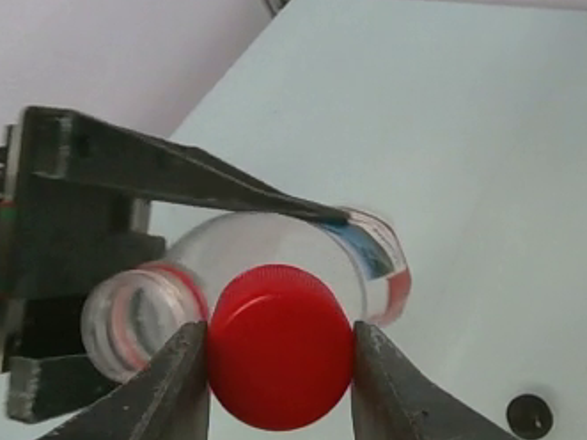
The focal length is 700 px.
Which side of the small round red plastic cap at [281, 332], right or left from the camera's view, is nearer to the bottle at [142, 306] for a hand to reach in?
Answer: left
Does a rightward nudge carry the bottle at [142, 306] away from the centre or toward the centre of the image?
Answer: toward the centre
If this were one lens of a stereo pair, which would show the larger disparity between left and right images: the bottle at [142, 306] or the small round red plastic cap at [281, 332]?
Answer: the small round red plastic cap
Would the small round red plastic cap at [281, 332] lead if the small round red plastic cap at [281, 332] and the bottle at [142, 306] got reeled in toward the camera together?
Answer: yes
